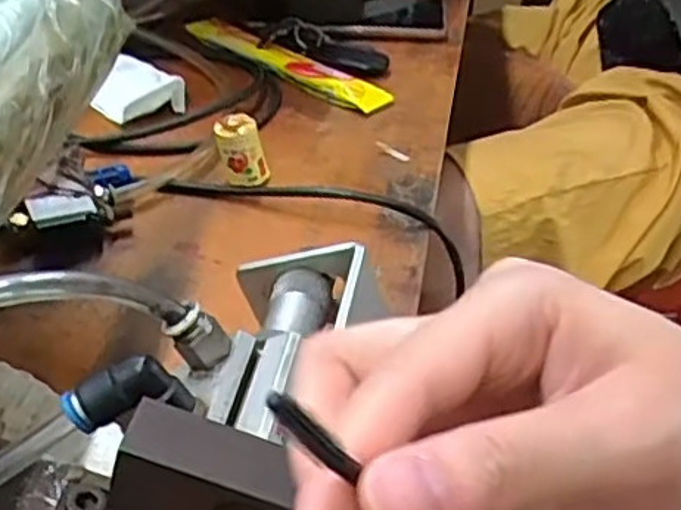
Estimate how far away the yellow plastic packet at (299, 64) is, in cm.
64.5
